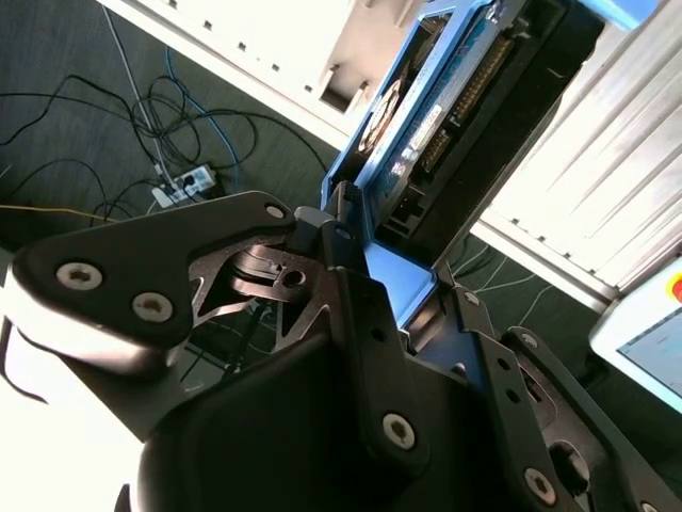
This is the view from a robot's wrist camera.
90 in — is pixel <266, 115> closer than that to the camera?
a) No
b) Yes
b)
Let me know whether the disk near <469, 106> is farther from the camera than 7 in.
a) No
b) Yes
a)
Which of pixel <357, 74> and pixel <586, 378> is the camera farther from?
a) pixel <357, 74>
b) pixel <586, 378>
b)
